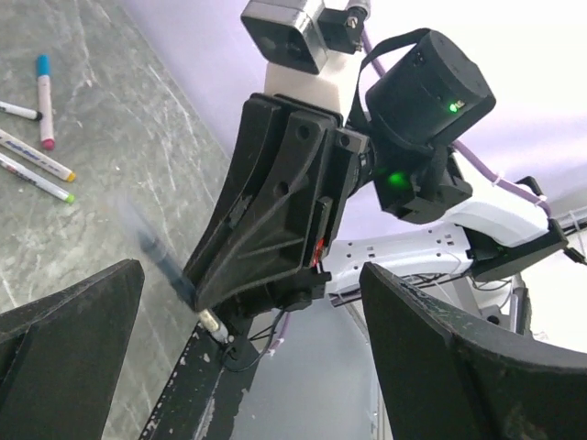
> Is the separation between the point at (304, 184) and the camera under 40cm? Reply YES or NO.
YES.
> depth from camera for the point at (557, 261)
Looks like 77.6cm.
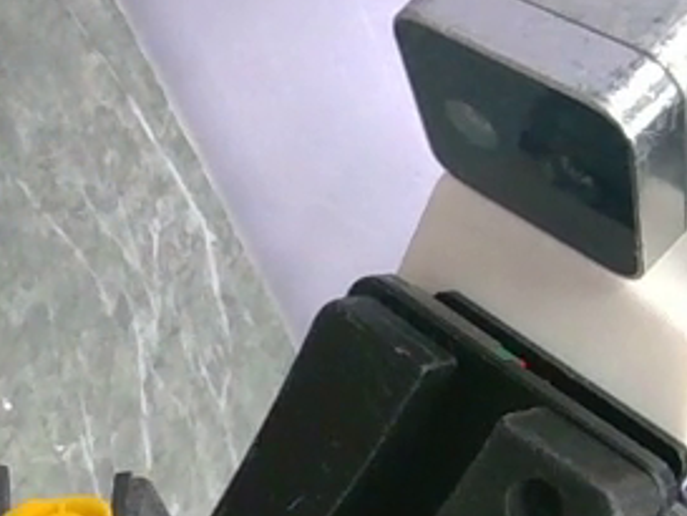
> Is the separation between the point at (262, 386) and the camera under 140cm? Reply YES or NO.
YES.
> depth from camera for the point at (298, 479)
Looks like 17.2cm.
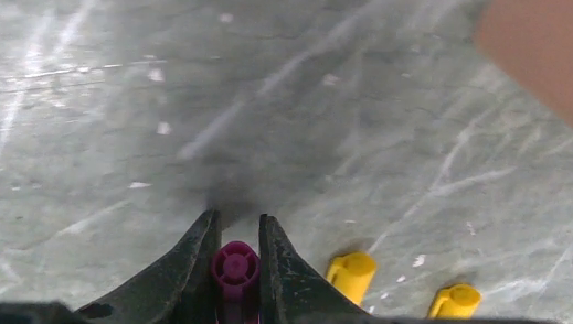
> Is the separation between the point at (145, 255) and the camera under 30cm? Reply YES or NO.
YES.
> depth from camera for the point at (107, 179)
Looks like 13.4cm.
